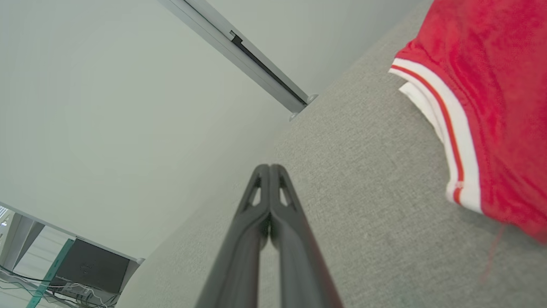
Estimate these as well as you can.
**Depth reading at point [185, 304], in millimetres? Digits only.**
329

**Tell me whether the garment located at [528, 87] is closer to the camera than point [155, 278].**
yes

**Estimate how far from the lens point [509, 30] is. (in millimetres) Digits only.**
137

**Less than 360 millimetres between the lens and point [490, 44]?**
yes

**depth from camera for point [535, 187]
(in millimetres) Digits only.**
109

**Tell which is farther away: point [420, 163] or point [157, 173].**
point [157, 173]

